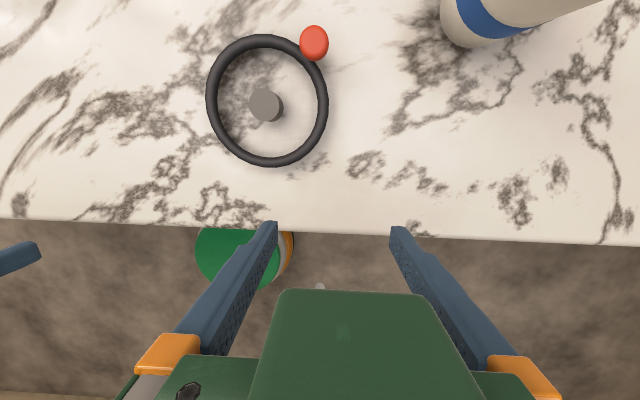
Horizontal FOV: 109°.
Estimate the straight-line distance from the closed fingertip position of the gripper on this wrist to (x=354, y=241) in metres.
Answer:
0.968

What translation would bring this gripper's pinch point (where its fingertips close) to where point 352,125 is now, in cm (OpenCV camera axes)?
(2.1, -9.5, 4.8)

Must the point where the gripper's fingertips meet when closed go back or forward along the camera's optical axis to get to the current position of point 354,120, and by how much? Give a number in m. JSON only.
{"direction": "forward", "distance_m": 0.047}

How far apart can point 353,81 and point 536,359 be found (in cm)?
187.9

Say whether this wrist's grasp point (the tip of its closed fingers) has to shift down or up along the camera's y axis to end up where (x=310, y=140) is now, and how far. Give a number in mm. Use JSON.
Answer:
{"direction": "up", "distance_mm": 78}

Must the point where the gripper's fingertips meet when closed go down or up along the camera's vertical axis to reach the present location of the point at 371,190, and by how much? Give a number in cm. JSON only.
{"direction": "up", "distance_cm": 3.4}

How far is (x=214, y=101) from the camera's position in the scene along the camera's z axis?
0.201m

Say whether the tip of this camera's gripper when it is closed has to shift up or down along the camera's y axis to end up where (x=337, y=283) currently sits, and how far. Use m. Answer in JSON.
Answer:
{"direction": "down", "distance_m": 0.406}

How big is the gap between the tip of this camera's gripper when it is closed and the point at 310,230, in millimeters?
87

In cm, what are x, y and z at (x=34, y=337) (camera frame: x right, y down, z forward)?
(-171.8, 82.8, 137.7)

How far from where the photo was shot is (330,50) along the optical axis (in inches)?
7.78

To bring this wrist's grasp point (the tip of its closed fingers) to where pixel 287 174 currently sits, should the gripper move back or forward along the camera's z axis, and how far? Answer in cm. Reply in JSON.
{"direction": "forward", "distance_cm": 6.5}

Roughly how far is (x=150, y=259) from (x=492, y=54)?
1.484 metres

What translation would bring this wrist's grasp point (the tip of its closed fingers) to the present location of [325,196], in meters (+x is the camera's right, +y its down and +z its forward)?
(-0.004, -0.028, 0.070)

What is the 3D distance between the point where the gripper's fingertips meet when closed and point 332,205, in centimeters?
7.5

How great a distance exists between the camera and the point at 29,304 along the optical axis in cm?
130.2

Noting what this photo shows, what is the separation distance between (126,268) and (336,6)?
1.538m

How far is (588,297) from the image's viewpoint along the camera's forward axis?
1147 millimetres

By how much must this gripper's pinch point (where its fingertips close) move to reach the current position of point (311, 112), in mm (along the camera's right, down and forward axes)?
(-18, -106, 46)

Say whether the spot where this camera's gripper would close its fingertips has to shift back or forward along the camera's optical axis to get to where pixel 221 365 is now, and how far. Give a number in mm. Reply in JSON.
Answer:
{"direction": "back", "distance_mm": 113}
